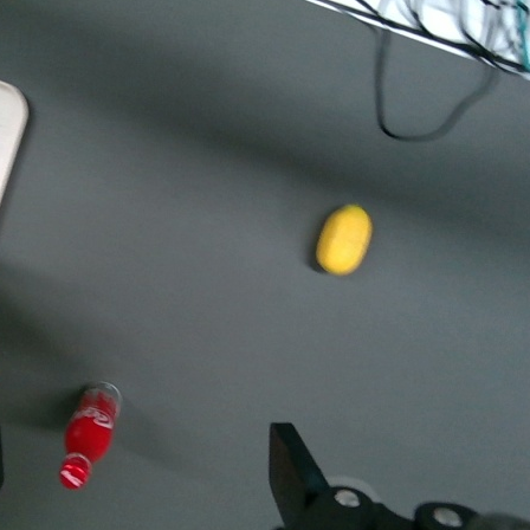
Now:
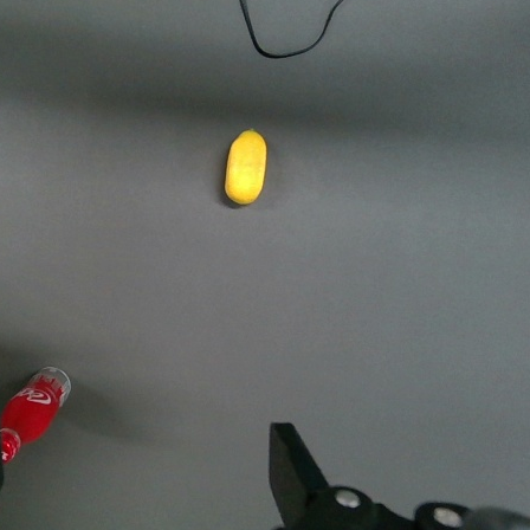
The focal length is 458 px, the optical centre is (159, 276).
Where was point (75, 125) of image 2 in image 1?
[186, 157]
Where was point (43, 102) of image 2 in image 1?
[160, 126]
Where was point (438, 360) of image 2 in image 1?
[468, 453]
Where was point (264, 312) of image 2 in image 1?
[320, 375]
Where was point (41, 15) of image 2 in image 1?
[179, 40]
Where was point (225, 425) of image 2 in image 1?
[257, 470]
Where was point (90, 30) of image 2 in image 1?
[224, 66]
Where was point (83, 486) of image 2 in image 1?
[109, 498]
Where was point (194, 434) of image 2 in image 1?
[226, 472]
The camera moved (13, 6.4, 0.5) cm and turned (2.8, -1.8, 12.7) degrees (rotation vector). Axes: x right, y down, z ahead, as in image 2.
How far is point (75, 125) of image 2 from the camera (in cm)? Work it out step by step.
In image 1: (186, 157)
Lens distortion: small
Without the rotation = (186, 157) rotated by (-2.8, 1.8, -12.7) degrees = (176, 176)
Parallax in x = 176 - 75 = 101 px
Pixels from centre = 176 - 159 = 17 px
Depth = (focal length * move right - pixels from centre * move ahead) / parallax = (458 * 13 - 17 * 0.5) / 101 = (5954 - 8.5) / 101 = 5945.5 / 101 = 58.9 cm
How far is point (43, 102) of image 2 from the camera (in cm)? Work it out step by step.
In image 1: (160, 126)
Lens distortion: small
Without the rotation = (160, 126) rotated by (-2.8, 1.8, -12.7) degrees = (144, 152)
Parallax in x = 144 - 43 = 101 px
Pixels from centre = 144 - 159 = -15 px
Depth = (focal length * move right - pixels from centre * move ahead) / parallax = (458 * 13 - (-15) * 0.5) / 101 = (5954 - (-7.5)) / 101 = 5961.5 / 101 = 59.0 cm
